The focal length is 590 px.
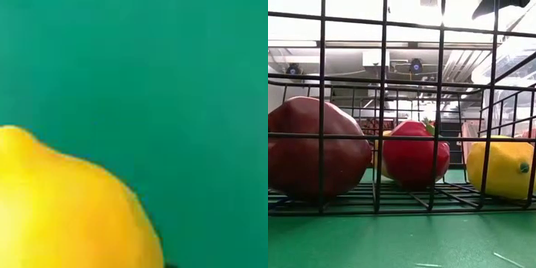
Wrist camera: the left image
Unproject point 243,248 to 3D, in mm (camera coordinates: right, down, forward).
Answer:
(26, 29, 157)

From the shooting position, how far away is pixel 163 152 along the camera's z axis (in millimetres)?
157

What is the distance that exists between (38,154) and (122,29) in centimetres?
7.2

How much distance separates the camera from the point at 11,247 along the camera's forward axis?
0.080m

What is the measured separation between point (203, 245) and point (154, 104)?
0.038 m

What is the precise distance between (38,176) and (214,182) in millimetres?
77

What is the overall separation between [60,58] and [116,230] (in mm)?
78

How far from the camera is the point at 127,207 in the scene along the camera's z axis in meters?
0.093

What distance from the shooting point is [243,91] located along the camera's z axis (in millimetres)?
160

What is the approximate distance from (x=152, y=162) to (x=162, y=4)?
4.0cm

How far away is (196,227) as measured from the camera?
156 millimetres

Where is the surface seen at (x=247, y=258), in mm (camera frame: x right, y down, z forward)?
(27, 31, 157)

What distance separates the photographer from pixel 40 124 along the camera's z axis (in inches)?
6.09

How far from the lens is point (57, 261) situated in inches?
3.17

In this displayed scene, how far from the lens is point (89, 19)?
0.157 m

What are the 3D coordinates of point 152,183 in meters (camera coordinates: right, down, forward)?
(0.004, 0.013, 0.156)

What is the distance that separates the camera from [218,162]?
0.158 m
